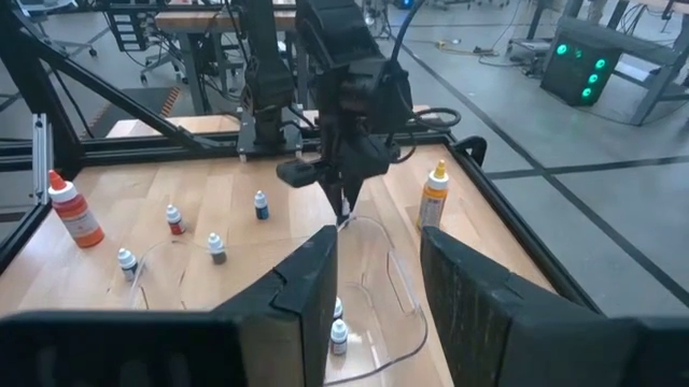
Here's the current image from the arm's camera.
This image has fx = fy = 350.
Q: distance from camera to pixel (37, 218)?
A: roughly 53.1 cm
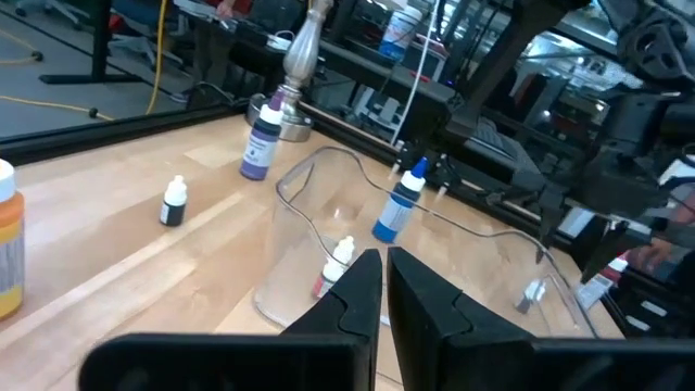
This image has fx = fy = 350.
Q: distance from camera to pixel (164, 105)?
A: roughly 285.5 cm
